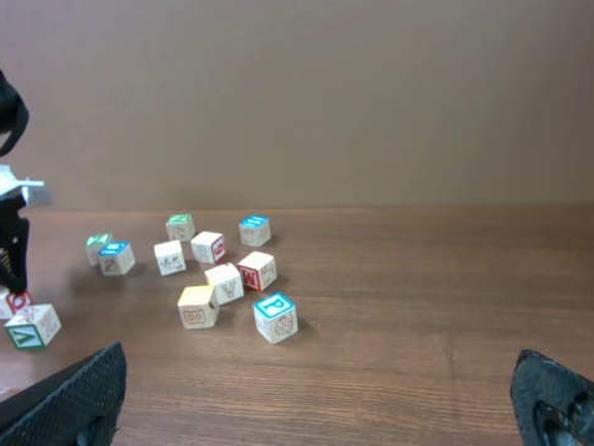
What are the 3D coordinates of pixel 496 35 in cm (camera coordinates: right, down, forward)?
(25.5, -23.9, 49.3)

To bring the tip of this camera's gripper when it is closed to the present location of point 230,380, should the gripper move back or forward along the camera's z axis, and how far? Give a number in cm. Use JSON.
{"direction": "forward", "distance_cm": 24.3}

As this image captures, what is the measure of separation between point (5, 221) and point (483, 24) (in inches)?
23.08

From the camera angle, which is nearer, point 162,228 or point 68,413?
point 68,413

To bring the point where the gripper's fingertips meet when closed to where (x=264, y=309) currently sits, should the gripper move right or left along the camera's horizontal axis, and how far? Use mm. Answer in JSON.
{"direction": "left", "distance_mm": 35}

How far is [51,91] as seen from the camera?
0.630 meters

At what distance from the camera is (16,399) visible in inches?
2.77

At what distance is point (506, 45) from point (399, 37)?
5.41 inches

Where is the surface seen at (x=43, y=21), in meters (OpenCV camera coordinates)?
(-0.358, -0.286, 0.584)

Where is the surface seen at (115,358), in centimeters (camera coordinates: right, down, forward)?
(-4.1, 3.1, 9.4)

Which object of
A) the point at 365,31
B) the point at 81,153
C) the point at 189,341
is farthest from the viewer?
the point at 81,153

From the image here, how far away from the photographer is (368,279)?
1.478 feet

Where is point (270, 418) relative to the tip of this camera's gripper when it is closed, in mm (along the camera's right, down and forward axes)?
(-25, 111, 205)

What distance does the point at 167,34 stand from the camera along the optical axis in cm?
56.3

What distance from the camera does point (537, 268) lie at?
435 millimetres

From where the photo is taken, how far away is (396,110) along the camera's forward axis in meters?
0.556

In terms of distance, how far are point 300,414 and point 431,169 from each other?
0.412 meters

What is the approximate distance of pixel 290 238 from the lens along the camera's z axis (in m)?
0.556

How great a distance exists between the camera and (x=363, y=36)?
0.521 m

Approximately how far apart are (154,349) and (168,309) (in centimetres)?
6.2

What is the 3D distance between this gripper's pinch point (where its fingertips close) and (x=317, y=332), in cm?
29.4

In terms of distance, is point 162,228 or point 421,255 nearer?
point 421,255

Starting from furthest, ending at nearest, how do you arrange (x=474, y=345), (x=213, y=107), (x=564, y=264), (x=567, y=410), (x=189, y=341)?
(x=213, y=107)
(x=564, y=264)
(x=189, y=341)
(x=474, y=345)
(x=567, y=410)

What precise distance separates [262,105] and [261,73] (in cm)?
4.4

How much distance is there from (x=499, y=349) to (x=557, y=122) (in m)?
0.361

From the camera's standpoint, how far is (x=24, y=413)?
0.067 meters

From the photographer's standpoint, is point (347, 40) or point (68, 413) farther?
point (347, 40)
